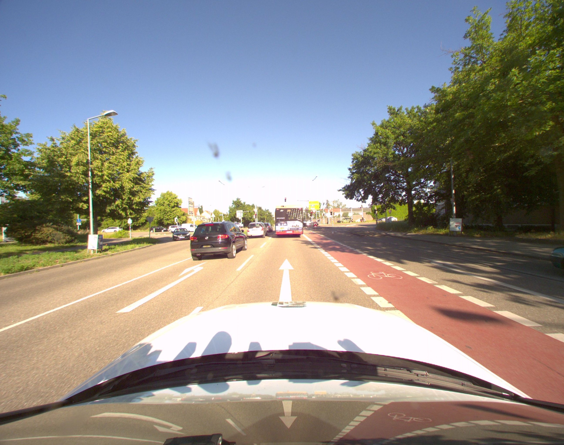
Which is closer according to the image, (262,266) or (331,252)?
(262,266)

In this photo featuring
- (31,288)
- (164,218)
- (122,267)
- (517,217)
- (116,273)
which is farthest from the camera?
(164,218)

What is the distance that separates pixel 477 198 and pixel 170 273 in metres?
19.0

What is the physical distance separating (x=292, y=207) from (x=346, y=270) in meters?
12.9

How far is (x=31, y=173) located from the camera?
13933 mm

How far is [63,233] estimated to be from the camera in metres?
18.8

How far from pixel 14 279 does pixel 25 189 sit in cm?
1302

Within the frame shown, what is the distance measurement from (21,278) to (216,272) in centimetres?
749

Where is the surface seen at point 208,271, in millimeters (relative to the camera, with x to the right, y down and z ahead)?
(-2570, 1637, 7004)

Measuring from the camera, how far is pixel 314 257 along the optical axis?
895 cm

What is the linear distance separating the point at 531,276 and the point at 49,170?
22.0m

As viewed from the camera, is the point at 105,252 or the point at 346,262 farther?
the point at 105,252

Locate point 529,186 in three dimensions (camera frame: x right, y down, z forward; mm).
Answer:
(15168, -2134, 13147)

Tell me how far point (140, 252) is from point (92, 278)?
8115 millimetres

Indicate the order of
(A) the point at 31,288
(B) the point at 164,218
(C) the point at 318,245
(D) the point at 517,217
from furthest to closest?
(B) the point at 164,218 → (D) the point at 517,217 → (C) the point at 318,245 → (A) the point at 31,288

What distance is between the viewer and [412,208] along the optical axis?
21.0 meters

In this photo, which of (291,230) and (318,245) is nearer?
(318,245)

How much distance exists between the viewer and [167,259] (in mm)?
10189

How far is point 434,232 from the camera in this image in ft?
53.4

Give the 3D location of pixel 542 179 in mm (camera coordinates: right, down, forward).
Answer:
(15410, -2500, 12686)

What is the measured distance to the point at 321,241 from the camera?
16.0 meters

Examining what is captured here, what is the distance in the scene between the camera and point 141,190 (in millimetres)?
15786

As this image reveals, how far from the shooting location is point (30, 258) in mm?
10285
